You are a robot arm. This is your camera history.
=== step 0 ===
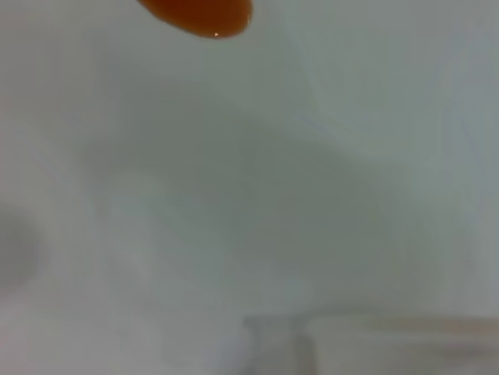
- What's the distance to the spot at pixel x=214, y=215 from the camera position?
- around 259mm
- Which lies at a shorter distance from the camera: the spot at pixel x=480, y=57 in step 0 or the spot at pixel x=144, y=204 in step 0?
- the spot at pixel x=144, y=204 in step 0
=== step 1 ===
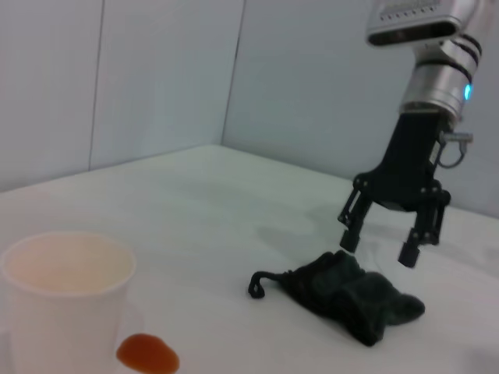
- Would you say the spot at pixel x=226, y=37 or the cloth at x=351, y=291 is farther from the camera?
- the spot at pixel x=226, y=37
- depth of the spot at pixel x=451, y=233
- around 708mm
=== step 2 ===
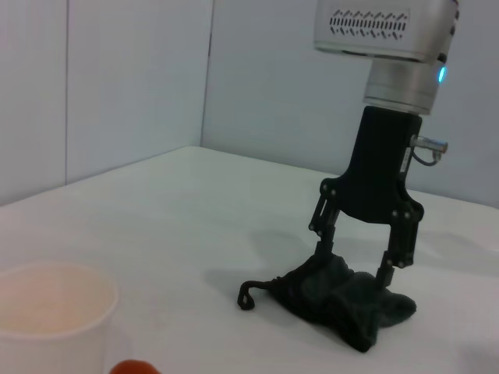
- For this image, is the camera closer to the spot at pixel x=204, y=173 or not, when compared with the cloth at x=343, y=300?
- no
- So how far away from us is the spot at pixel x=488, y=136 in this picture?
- around 812mm
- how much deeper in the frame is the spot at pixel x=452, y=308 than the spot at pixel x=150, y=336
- around 103mm
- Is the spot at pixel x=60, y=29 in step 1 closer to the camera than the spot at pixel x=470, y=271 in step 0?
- no
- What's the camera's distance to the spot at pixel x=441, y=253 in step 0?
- around 279mm
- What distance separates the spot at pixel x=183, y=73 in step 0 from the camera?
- around 266mm
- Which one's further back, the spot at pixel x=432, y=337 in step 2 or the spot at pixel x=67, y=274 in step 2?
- the spot at pixel x=432, y=337 in step 2
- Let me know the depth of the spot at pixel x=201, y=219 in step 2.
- around 599mm
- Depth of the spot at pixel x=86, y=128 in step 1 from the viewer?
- around 642mm
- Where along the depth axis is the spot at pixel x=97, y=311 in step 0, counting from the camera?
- around 243mm
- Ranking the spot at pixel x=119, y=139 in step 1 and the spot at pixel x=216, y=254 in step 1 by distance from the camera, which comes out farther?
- the spot at pixel x=119, y=139 in step 1
